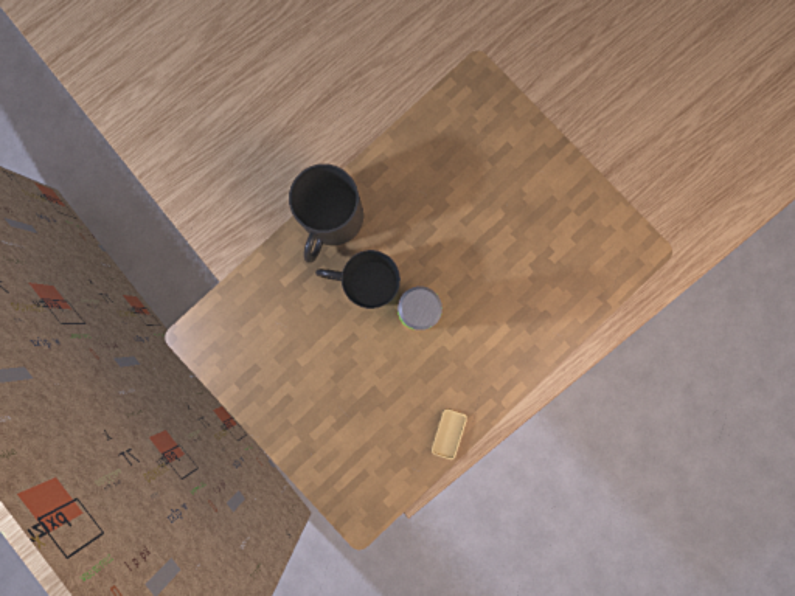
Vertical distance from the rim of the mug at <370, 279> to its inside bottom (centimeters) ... 7.3 cm
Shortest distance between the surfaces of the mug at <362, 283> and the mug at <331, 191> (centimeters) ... 1.1 cm
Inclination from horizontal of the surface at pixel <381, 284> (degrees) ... 0°
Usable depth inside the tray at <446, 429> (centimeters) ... 0.8 cm
